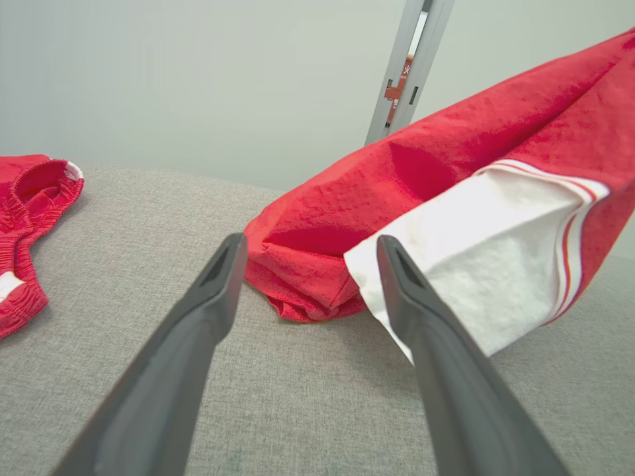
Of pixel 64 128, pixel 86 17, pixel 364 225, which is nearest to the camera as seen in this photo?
pixel 364 225

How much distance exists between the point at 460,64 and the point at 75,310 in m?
0.709

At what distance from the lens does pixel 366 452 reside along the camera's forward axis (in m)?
0.176

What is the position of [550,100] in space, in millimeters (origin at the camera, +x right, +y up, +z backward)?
(132, 78, -184)

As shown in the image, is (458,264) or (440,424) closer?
(440,424)

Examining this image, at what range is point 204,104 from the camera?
64.4 centimetres

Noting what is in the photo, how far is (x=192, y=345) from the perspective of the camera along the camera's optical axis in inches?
2.67

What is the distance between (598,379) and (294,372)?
0.239 meters

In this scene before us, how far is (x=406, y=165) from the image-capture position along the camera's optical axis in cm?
20.8

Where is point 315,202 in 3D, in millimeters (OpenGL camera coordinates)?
(-1, 23, -212)

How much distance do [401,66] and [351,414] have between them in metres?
0.624

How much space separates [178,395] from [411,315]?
5.4cm

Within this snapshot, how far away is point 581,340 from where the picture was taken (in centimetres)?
29.0

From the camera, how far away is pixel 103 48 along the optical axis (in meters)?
0.580

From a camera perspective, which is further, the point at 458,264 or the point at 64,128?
the point at 64,128

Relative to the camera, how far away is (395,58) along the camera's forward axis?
60.9 centimetres

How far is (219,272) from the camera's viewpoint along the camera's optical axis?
8.6 centimetres
